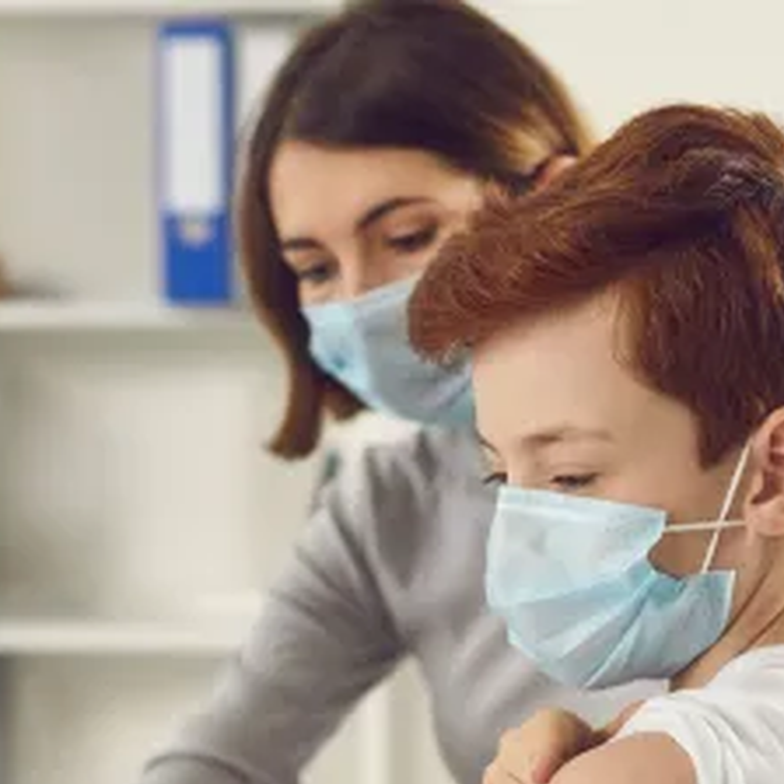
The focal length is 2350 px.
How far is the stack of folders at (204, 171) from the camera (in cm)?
290.4
